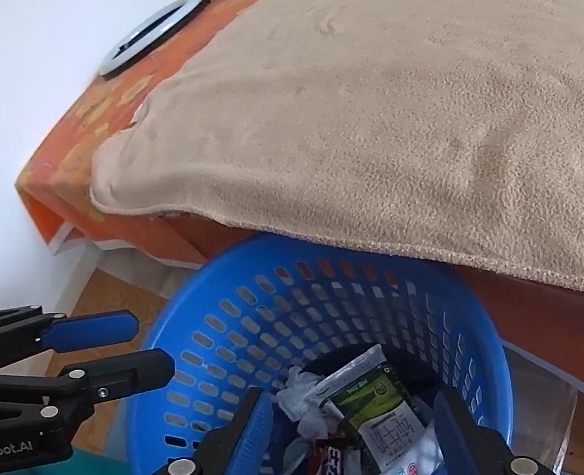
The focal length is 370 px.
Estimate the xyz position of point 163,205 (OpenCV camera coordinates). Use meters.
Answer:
(-0.087, -0.023, 0.242)

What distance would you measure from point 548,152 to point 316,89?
154 millimetres

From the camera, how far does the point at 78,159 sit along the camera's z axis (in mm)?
425

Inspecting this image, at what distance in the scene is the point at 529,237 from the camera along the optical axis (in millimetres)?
130

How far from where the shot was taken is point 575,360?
0.644ft

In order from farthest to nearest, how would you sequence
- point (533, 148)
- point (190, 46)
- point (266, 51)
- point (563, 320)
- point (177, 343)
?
point (190, 46), point (266, 51), point (177, 343), point (563, 320), point (533, 148)

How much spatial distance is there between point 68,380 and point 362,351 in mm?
327

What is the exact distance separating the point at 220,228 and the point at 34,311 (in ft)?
0.515

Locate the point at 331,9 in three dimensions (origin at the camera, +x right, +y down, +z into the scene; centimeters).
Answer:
(2.9, -23.5, 32.9)

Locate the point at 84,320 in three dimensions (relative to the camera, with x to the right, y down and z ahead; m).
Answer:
(-0.117, 0.040, 0.181)

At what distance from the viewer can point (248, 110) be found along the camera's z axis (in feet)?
0.856

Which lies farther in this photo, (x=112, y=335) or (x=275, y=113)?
(x=275, y=113)

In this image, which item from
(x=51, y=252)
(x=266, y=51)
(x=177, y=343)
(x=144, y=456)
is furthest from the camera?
(x=51, y=252)

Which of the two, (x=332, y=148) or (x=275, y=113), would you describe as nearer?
(x=332, y=148)

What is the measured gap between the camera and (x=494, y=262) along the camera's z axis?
13.2 cm

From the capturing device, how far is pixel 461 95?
0.189 metres

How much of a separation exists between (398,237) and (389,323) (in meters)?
0.180

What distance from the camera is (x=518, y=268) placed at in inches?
4.98

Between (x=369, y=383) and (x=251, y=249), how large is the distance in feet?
0.600

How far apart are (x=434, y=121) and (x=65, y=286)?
2.873ft

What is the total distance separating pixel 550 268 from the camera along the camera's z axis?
4.77 inches

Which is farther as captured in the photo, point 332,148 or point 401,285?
point 401,285

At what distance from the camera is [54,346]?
0.169 meters
